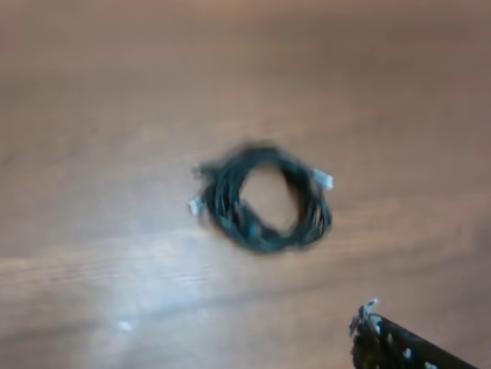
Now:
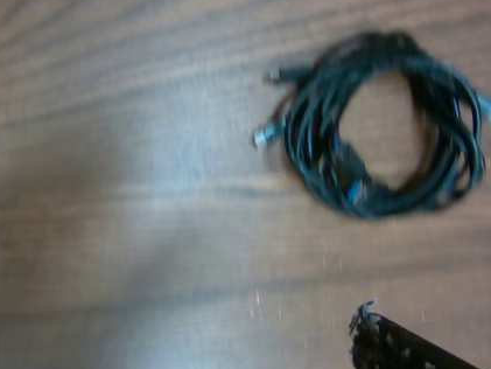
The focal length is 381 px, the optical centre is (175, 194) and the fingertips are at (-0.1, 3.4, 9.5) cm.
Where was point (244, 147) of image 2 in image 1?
[185, 213]
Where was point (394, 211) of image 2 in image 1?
[284, 244]
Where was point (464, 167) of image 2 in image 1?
[320, 216]
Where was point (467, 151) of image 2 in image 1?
[319, 207]
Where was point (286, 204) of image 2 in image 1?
[216, 247]
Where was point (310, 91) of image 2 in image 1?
[220, 177]
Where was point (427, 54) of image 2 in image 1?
[286, 153]
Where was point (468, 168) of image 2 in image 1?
[321, 217]
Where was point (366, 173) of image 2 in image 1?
[261, 220]
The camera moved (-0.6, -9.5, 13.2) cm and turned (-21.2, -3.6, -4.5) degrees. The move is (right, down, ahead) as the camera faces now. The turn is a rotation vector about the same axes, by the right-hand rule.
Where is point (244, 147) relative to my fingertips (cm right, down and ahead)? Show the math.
Same point in image 1: (185, 213)
Lens distortion: small
Corrected for the turn = (185, 213) rotated by (21.2, 3.6, 4.5) degrees = (215, 69)
Shift in y = 69 - 147 = -78 px
Pixels from centre = 69 - 194 = -125 px
Depth = (focal length × move down - pixels from centre × move ahead) / shift = (381 × (-9.5) - (-125) × 13.2) / (-78) = (-3619.5 - (-1650)) / (-78) = -1969.5 / (-78) = 25.2 cm
Right of the camera = (x - centre x) × depth / focal length = (244 - 175) × 25.2 / 381 = 4.6 cm
Down from the camera = (y - centre y) × depth / focal length = (147 - 194) × 25.2 / 381 = -3.1 cm
From the fingertips = (right, down, depth) - fingertips = (4.6, -3.1, 25.2) - (-0.1, 3.4, 9.5) = (4.7, -6.5, 15.7) cm
Between the fingers? no
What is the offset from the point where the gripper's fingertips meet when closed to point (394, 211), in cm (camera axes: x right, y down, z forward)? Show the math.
Same point in image 1: (284, 244)
Lens distortion: small
Corrected for the turn = (284, 244) rotated by (21.2, 3.6, 4.5) degrees = (314, 111)
Shift in y = 111 - 211 = -100 px
Pixels from centre = 111 - 194 = -83 px
Depth = (focal length × move down - pixels from centre × move ahead) / shift = (381 × (-9.5) - (-83) × 13.2) / (-100) = (-3619.5 - (-1095.6)) / (-100) = -2523.9 / (-100) = 25.2 cm
Right of the camera ≈ 14.7 cm
Down from the camera ≈ 1.2 cm
From the fingertips = (right, down, depth) - fingertips = (14.7, 1.2, 25.2) - (-0.1, 3.4, 9.5) = (14.8, -2.2, 15.7) cm
Between the fingers? no
